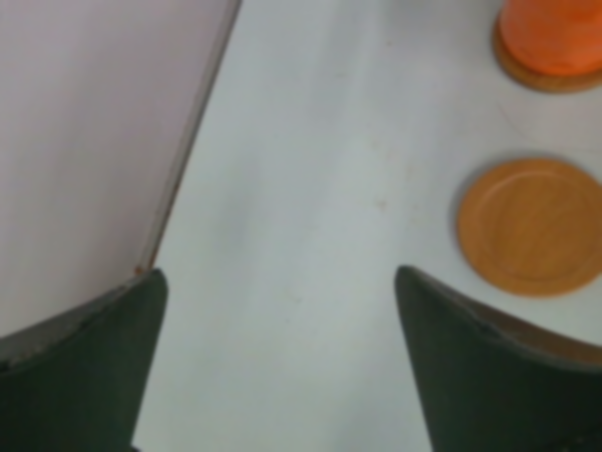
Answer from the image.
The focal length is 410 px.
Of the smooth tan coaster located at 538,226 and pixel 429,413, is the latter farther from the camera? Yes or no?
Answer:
no
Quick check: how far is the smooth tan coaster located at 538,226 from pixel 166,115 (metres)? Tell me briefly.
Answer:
Between the smooth tan coaster located at 538,226 and pixel 166,115, the distance is 0.311 m.
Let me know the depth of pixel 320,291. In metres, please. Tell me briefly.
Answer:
Looking through the camera, pixel 320,291 is about 0.297 m away.
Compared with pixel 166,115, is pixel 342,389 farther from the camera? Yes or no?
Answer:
no
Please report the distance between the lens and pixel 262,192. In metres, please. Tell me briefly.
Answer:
Pixel 262,192 is at a depth of 0.324 m.
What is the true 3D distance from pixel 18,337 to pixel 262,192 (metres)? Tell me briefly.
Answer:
In the real scene, pixel 18,337 and pixel 262,192 are separated by 0.248 m, point to point.
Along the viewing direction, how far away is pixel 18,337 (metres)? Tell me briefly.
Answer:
Measured from the camera, pixel 18,337 is 0.083 m away.
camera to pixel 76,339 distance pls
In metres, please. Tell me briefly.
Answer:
From the viewpoint of this photo, pixel 76,339 is 0.084 m away.
